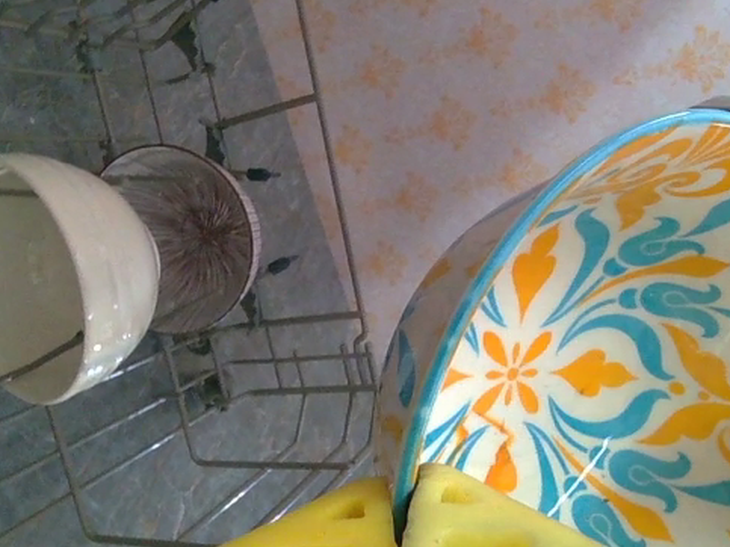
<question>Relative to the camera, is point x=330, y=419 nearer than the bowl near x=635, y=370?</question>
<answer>No.</answer>
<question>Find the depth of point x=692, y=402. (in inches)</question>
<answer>6.0 in.</answer>
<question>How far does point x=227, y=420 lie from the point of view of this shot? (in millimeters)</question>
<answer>About 505 mm.</answer>
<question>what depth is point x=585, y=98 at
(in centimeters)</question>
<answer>Approximately 57.7 cm.</answer>
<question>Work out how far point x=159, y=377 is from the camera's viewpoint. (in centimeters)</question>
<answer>45.0 cm, roughly.</answer>
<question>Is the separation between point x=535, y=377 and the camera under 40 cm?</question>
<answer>Yes.</answer>
